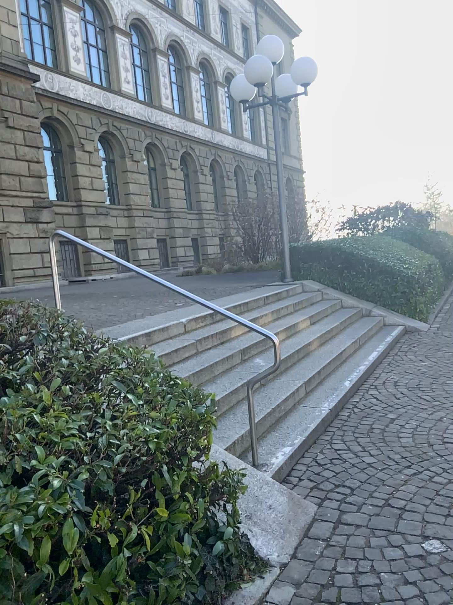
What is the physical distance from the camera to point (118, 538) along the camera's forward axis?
187 centimetres

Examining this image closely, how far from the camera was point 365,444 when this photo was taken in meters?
3.79

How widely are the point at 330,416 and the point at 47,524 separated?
10.4 ft

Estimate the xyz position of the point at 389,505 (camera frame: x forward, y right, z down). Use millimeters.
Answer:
(2928, 953, 1219)

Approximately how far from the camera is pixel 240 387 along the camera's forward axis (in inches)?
169

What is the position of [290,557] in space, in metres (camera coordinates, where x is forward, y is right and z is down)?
(2.54, 0.33, 1.32)

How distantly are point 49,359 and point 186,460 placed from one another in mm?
798

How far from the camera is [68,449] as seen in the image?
1.81m

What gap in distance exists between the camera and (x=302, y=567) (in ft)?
8.08

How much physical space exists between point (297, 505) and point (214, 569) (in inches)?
36.3

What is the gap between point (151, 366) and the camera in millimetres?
2588

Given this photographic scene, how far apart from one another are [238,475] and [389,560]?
834 millimetres

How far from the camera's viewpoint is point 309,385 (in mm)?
4941

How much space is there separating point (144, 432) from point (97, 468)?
30 centimetres

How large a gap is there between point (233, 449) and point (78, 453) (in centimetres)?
176

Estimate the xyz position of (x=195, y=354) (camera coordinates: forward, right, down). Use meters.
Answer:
(4.78, -0.28, 0.56)

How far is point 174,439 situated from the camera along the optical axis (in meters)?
2.21

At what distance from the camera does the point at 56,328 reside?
2.69 meters
